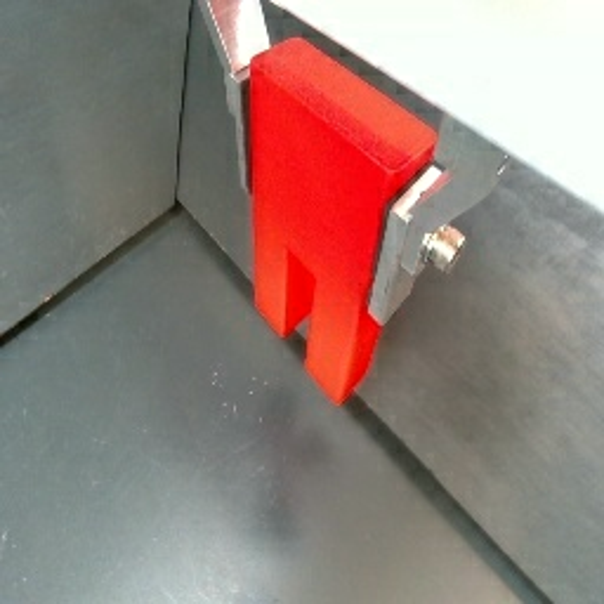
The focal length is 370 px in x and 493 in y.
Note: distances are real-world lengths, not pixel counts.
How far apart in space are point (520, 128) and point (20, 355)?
28.3cm

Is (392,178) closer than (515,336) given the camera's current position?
Yes

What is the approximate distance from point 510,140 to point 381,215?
45 millimetres

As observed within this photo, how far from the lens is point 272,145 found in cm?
13.5

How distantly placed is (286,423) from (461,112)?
0.586 feet

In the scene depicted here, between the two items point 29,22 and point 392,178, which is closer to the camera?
point 392,178

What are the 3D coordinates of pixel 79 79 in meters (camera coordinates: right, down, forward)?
(-0.149, -0.117, 0.252)

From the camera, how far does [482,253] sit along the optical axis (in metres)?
0.20

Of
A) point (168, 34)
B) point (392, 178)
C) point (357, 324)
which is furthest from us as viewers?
point (168, 34)

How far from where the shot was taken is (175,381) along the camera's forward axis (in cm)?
23.6

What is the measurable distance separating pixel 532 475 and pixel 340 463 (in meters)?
0.10

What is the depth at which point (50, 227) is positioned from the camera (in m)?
0.25

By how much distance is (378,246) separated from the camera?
0.390 ft

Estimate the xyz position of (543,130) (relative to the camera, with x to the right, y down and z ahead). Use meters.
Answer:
(0.043, -0.023, 0.064)

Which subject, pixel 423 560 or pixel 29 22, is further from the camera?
pixel 29 22

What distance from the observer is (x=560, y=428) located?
18.0cm

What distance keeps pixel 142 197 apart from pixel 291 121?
195 millimetres

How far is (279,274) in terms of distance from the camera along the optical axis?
0.544 ft

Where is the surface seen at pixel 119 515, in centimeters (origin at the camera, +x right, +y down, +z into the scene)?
(-9.5, 8.5, 19.8)

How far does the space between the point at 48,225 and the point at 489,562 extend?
1.017 ft

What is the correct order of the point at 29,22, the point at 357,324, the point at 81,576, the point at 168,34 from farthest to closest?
the point at 168,34 → the point at 29,22 → the point at 81,576 → the point at 357,324

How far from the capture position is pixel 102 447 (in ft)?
0.70

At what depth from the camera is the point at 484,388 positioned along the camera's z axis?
194 millimetres
